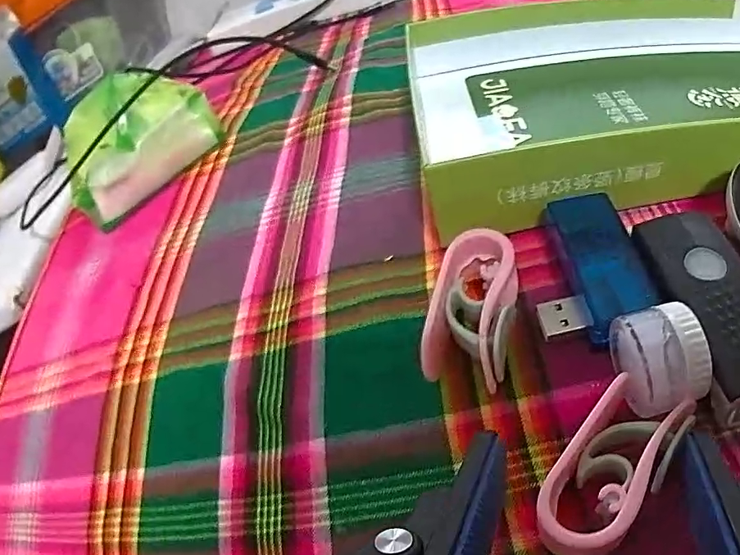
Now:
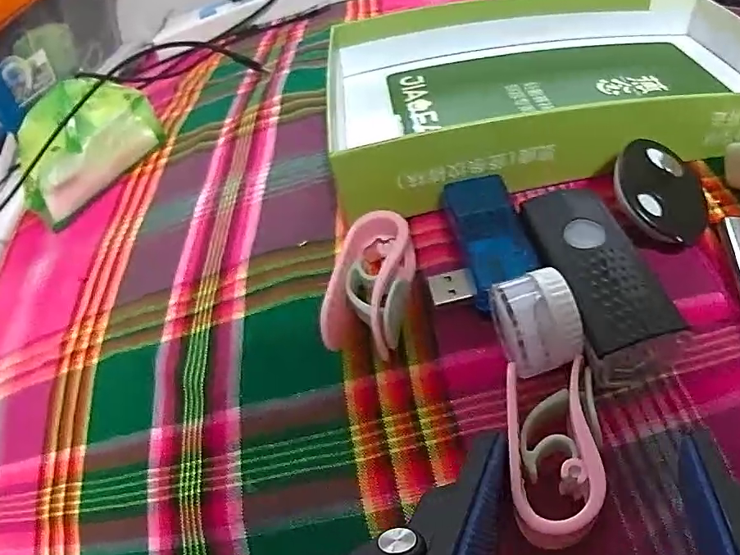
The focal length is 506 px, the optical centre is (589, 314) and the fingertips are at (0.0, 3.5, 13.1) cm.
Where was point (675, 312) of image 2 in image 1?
out of view
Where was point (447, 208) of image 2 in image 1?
[549, 226]
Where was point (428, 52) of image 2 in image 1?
[506, 54]
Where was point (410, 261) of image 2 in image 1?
[514, 284]
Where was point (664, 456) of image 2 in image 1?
out of view
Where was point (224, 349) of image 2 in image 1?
[304, 372]
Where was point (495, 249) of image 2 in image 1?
[608, 276]
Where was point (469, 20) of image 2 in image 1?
[549, 23]
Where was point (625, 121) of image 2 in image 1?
[732, 140]
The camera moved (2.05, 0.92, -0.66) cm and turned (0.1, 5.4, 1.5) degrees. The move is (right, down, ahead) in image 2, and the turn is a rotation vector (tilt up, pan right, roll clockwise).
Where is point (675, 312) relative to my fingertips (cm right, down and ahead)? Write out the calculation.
Match in image 1: out of view, so can't triangulate
Depth by eye ≈ 13.7 cm
Right of the camera = (x − centre x) × depth / focal length = (675 − 589) × 13.7 / 506 = 2.3 cm
Down from the camera = (y − centre y) × depth / focal length = (312 − 314) × 13.7 / 506 = -0.1 cm
Offset = (right, down, depth) − fingertips = (2.3, -0.1, 13.7) − (0.0, 3.5, 13.1) = (2.3, -3.6, 0.6) cm
Would the fingertips close on that exact spot? no
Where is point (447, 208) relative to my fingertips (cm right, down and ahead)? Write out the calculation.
Match in image 1: (549, 226)
Lens distortion: too large to triangulate
Depth by eye ≈ 16.7 cm
Right of the camera ≈ -4.9 cm
Down from the camera ≈ -3.6 cm
Offset = (right, down, depth) − fingertips = (-4.9, -3.6, 16.7) − (0.0, 3.5, 13.1) = (-4.9, -7.1, 3.6) cm
Would the fingertips close on that exact spot? no
